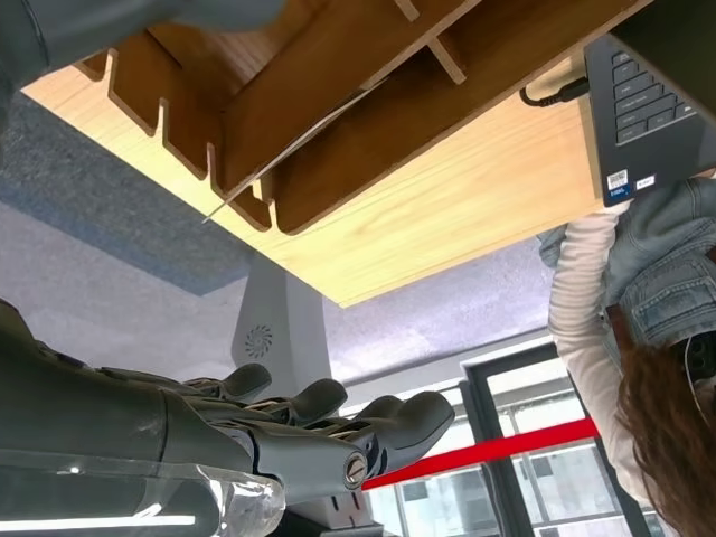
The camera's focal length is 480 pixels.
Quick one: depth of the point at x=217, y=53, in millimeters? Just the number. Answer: 213
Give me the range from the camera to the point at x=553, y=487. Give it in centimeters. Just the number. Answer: 312.0
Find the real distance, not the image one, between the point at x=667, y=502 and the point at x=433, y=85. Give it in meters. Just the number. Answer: 0.645
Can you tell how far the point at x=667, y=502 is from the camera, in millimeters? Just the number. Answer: 604
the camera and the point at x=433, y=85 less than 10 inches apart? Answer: Yes
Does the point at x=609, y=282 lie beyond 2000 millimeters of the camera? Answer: No
